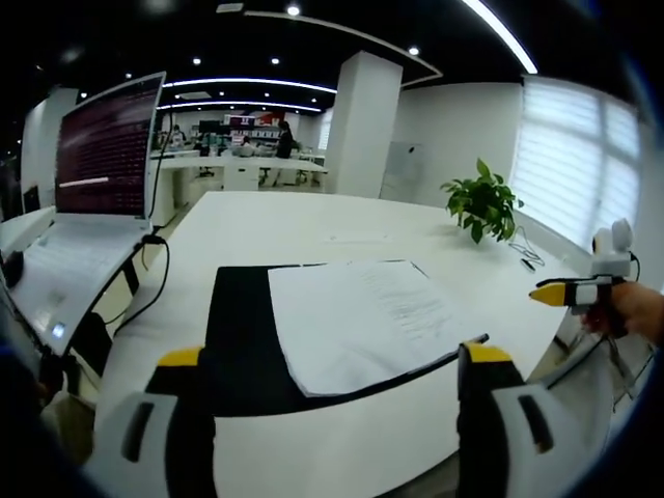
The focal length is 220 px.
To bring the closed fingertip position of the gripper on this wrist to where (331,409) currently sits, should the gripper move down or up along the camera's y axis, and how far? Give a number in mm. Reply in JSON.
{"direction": "down", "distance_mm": 129}

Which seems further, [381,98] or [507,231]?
[381,98]

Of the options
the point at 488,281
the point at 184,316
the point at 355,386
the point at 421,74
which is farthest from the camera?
the point at 421,74

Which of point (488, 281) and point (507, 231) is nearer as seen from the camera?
point (488, 281)

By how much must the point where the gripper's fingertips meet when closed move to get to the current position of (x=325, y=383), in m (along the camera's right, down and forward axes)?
(-0.015, 0.109, 0.119)

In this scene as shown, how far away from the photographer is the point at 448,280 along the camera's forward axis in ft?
1.713

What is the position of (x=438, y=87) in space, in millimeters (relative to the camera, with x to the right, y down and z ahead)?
(1735, -2696, 2605)

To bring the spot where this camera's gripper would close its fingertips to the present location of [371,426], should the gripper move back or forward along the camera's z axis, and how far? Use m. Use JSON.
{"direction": "forward", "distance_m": 0.071}

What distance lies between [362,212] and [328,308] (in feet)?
2.206

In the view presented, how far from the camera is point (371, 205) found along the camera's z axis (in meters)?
1.121

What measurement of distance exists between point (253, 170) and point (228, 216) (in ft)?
5.532

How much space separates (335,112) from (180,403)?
11.382 ft

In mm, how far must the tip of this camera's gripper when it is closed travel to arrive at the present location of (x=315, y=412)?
156

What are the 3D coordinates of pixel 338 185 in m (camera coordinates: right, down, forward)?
(0.055, -0.866, 2.894)

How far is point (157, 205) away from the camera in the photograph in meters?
1.847

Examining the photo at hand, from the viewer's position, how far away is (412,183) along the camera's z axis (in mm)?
3419

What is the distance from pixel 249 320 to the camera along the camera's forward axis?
31.2 centimetres

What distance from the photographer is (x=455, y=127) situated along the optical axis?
8.087 ft

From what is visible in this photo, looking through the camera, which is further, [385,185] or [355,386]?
[385,185]

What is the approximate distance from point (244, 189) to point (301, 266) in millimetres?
2029

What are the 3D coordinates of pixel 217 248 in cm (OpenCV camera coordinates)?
(-29.1, -0.1, 48.8)

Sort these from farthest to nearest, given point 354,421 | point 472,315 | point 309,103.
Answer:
1. point 309,103
2. point 472,315
3. point 354,421

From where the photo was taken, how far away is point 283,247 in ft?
1.803

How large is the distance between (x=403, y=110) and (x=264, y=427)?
4.588 metres

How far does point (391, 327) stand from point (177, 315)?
35.5 centimetres

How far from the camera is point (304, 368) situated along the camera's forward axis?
0.822 ft

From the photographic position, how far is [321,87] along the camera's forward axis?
4.151 metres
